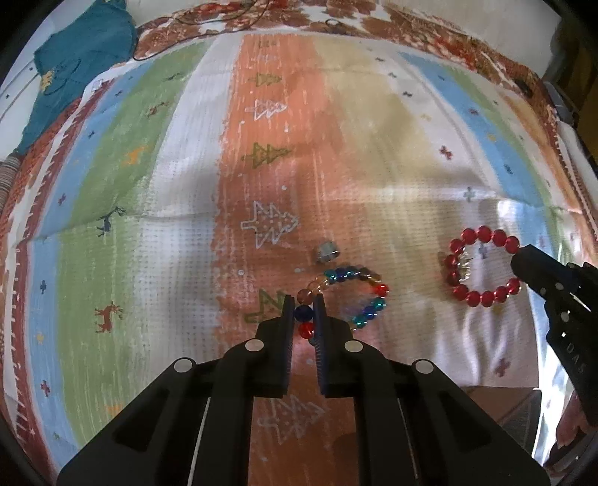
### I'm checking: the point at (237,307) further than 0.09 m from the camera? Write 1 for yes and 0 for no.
1

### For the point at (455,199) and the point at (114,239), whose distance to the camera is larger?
The point at (455,199).

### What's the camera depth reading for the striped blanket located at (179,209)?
0.156 m.

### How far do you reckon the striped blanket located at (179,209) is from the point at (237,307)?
0.088 m.

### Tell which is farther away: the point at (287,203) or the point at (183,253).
The point at (287,203).

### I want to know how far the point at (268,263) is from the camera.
0.151 m.

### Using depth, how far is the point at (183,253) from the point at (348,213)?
0.123 m.

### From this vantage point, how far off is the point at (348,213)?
0.167 m.

